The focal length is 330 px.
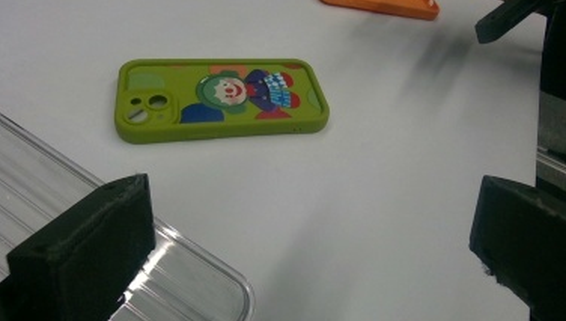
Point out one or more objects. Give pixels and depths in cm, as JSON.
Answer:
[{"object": "tray", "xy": [36, 195], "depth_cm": 18.0}, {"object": "green case", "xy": [222, 98], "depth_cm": 23.8}, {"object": "orange case", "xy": [381, 0], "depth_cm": 40.7}]

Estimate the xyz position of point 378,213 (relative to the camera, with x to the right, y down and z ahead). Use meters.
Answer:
(0.062, 0.034, 0.211)

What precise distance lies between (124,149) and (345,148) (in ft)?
0.499

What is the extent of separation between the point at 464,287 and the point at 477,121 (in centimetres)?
16.5

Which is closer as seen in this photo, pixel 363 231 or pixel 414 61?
pixel 363 231

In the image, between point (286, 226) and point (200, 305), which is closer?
point (200, 305)

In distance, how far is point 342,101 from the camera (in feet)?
0.906

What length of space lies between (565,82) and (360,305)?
1462mm

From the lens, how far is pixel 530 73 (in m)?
0.365

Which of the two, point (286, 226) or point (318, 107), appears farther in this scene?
point (318, 107)

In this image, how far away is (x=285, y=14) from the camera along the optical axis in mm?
352

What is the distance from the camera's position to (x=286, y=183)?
21.3cm

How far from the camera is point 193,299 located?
0.160 m

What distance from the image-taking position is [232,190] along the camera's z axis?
7.99 inches

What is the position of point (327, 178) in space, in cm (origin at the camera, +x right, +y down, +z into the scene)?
(3.0, 1.2, 22.2)

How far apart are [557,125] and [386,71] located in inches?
59.15

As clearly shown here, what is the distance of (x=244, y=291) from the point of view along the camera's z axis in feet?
0.546

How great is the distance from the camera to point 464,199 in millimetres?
232
